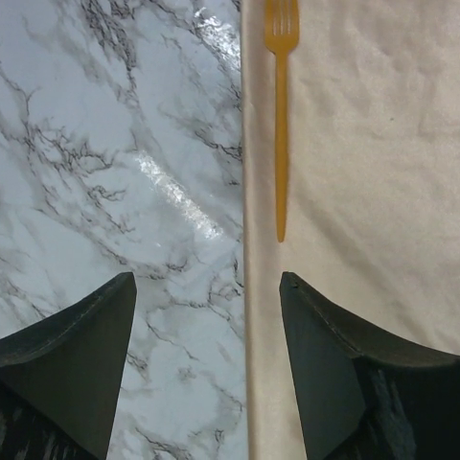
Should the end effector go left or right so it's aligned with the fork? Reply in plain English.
Hmm, right.
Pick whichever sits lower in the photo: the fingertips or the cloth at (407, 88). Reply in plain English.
The fingertips are lower in the photo.
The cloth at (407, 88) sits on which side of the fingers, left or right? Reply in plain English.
Right.
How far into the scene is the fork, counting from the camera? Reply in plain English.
Roughly 0.253 m from the viewpoint.
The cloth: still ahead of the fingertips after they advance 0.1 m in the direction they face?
Yes.
